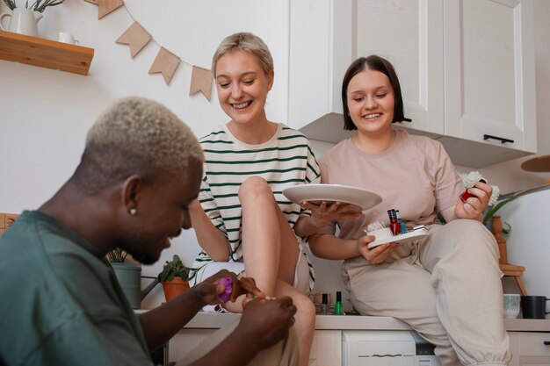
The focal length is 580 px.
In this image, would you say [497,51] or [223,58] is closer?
[223,58]

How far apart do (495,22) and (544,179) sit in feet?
2.87

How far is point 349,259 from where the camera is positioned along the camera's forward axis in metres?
1.75

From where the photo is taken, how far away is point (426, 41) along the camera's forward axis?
2102mm

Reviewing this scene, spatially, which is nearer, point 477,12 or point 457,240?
point 457,240

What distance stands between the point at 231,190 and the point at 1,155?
0.69 meters

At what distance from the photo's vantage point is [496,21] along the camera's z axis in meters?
2.31

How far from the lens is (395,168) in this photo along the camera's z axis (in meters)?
1.79

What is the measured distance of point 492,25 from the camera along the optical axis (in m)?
2.29

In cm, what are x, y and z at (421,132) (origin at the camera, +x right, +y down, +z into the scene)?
(53, -18, 208)

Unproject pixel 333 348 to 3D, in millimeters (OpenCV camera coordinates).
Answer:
(150, 423, 1480)

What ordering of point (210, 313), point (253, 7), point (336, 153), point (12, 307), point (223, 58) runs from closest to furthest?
point (12, 307)
point (210, 313)
point (223, 58)
point (336, 153)
point (253, 7)

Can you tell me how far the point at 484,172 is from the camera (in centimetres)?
261

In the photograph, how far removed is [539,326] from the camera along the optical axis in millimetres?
1761

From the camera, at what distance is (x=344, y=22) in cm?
192

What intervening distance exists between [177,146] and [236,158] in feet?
2.98

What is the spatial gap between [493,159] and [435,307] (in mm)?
1148

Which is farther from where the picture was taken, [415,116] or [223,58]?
[415,116]

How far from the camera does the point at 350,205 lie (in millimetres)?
1455

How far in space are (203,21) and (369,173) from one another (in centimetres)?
83

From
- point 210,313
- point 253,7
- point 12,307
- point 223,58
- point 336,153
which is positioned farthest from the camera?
point 253,7

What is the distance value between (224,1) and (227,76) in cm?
68

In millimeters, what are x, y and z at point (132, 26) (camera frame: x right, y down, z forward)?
(-476, -522, 1929)
